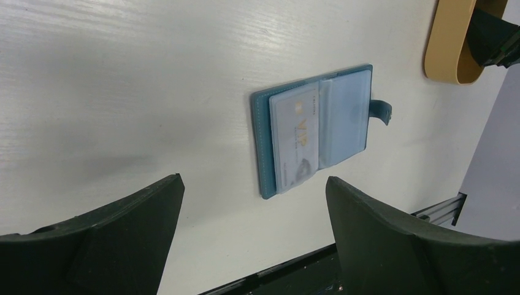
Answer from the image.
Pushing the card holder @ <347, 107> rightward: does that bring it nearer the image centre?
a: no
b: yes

a

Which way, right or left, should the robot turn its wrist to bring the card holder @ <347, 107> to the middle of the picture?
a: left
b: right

b

